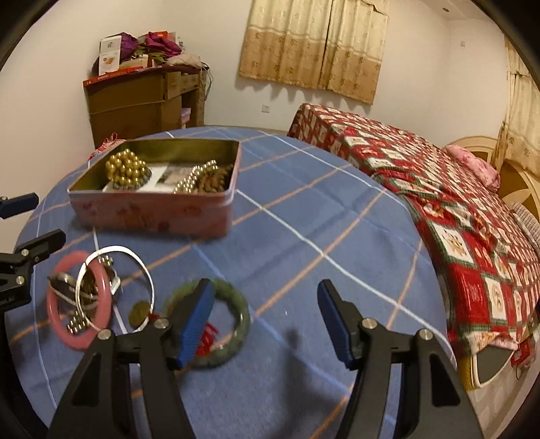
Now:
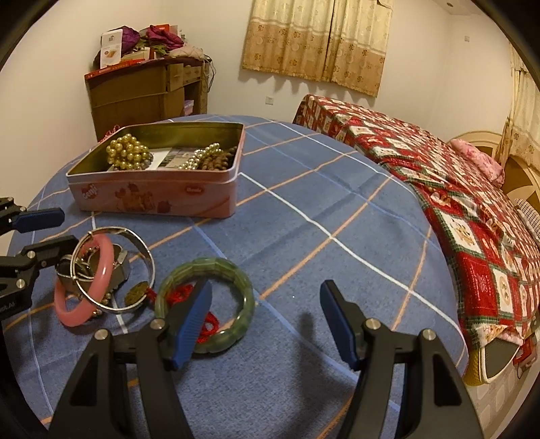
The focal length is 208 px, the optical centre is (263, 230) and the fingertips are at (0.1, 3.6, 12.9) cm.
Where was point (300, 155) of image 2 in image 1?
[295, 170]
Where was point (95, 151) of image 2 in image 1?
[94, 167]
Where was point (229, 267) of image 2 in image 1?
[226, 286]
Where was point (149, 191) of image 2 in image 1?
[149, 211]
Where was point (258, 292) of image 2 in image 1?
[253, 308]
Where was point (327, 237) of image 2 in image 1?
[319, 254]
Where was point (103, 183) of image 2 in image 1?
[104, 202]
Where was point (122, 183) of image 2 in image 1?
[123, 202]
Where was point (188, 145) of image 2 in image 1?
[185, 159]
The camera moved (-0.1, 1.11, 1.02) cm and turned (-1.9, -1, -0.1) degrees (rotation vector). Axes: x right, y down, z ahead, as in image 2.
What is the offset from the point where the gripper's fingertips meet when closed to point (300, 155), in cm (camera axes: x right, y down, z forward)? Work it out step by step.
Same point in image 1: (295, 170)
Lens distortion: small
Without the rotation = (295, 170) rotated by (1.9, 1, 0.1) degrees = (299, 162)
Parallax in y = 162 - 155 = 7 px, too small to triangulate
Estimated depth ≈ 30.8 cm
Right of the camera ≈ 5.8 cm
Down from the camera ≈ -11.8 cm
From the fingertips = (right, down, depth) - fingertips = (5.8, -11.8, 30.8) - (0.1, 3.6, 12.9) = (5.7, -15.4, 17.9) cm
Would closing now pinch that exact spot? no
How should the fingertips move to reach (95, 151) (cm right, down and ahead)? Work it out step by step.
Same point in image 1: (94, 167)
Lens distortion: too large to triangulate
Estimated depth ≈ 19.0 cm
Right of the camera ≈ -22.2 cm
Down from the camera ≈ -10.3 cm
From the fingertips = (right, down, depth) - fingertips = (-22.2, -10.3, 19.0) - (0.1, 3.6, 12.9) = (-22.3, -13.9, 6.1) cm
Would closing now pinch that exact spot? no
